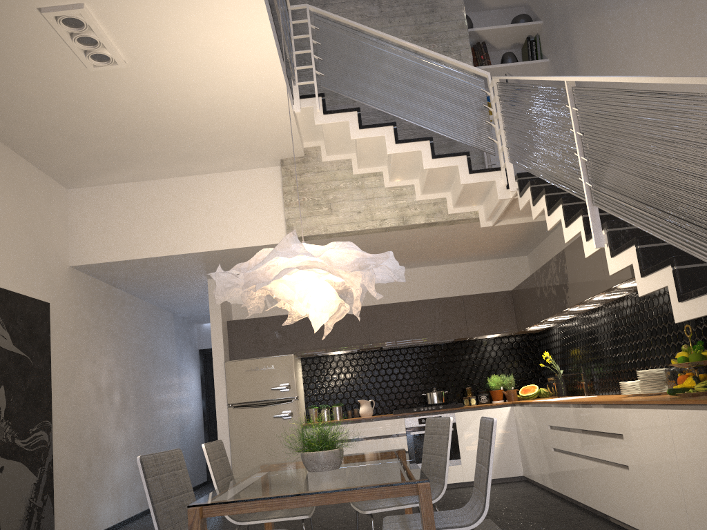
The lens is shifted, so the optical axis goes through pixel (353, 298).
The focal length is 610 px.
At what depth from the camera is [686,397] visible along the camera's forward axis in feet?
11.7

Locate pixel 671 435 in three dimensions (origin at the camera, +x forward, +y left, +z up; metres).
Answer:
(3.41, -1.78, -0.77)

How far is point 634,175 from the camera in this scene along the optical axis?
280cm

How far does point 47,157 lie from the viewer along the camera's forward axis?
18.3 feet

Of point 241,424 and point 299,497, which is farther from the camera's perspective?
point 241,424

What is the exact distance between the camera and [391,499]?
373 cm

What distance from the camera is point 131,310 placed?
7.75 meters

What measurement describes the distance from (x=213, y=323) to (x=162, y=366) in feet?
6.13

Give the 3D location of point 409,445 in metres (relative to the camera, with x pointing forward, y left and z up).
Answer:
(7.04, -0.64, -1.69)

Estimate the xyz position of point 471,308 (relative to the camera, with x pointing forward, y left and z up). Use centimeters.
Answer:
(755, -146, -13)

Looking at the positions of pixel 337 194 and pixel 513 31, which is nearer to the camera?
pixel 337 194

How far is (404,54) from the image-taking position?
17.5 ft

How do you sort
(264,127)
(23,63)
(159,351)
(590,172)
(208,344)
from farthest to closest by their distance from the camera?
1. (208,344)
2. (159,351)
3. (264,127)
4. (23,63)
5. (590,172)

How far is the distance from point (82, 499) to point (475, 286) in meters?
5.14

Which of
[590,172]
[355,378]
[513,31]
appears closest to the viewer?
[590,172]

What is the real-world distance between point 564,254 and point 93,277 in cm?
491

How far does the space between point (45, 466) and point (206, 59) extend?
3660 mm

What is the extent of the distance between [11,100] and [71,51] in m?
0.87

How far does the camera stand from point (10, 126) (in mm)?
4944

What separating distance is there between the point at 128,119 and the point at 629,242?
3970 millimetres

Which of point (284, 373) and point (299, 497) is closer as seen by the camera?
point (299, 497)

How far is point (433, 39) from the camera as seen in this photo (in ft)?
20.7

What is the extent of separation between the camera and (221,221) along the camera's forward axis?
20.4ft
